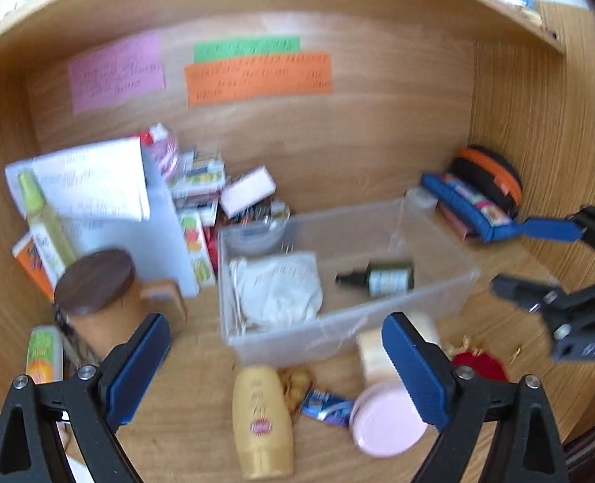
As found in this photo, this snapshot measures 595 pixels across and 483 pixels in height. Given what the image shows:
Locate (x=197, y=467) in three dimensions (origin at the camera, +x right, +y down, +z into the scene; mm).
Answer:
(-79, 191, 157)

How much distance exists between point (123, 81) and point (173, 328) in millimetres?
326

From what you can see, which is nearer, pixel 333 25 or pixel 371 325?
pixel 371 325

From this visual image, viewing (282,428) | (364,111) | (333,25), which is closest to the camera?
(282,428)

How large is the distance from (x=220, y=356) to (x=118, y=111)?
347 mm

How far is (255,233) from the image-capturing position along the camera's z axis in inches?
13.13

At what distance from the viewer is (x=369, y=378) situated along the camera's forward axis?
0.196m

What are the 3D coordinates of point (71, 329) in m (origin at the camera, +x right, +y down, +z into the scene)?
(-0.297, 0.120, 0.253)

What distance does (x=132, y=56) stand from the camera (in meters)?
0.247

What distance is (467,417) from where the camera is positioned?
4.9 cm

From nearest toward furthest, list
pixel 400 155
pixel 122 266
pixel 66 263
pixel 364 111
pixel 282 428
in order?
1. pixel 282 428
2. pixel 122 266
3. pixel 66 263
4. pixel 364 111
5. pixel 400 155

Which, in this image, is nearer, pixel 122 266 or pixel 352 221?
pixel 122 266

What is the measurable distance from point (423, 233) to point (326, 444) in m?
0.268

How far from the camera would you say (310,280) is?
0.298 metres

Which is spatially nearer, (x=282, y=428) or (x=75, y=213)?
(x=282, y=428)

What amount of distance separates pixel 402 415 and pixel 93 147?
12.82 inches

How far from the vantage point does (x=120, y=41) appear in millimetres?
227

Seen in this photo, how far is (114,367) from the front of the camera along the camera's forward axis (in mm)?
65

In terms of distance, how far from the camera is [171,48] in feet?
0.858

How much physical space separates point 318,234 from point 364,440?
25.3cm

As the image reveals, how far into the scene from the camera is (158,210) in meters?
0.259

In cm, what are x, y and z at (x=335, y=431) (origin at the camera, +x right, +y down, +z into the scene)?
(3.6, 16.3, 19.1)

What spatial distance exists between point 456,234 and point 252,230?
346 mm
